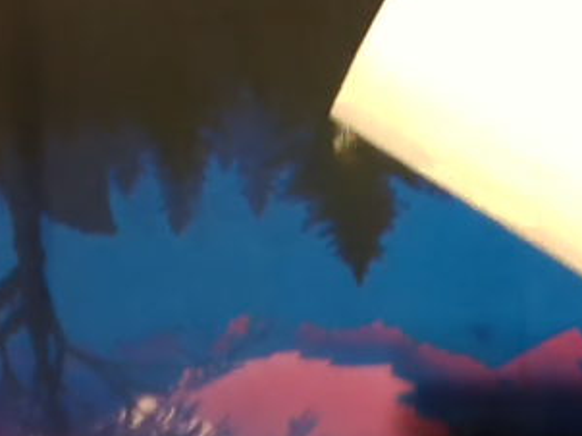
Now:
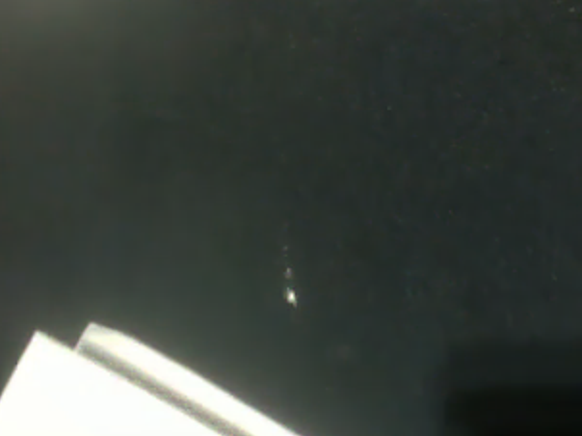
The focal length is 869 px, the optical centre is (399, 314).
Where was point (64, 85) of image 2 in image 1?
out of view
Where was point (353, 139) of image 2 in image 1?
out of view
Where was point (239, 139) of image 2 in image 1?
out of view
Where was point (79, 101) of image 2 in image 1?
out of view
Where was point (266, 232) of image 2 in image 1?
out of view
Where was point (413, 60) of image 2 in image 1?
out of view
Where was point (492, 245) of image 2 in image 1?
out of view
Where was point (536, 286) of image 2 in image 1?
out of view
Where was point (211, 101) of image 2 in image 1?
out of view
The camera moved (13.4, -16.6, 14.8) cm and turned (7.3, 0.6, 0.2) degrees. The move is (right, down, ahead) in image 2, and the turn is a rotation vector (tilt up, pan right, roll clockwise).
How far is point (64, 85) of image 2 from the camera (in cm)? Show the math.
In image 1: out of view, so can't triangulate
Depth by eye ≈ 27.9 cm
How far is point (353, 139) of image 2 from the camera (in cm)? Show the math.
In image 1: out of view, so can't triangulate
Depth by eye ≈ 28.0 cm
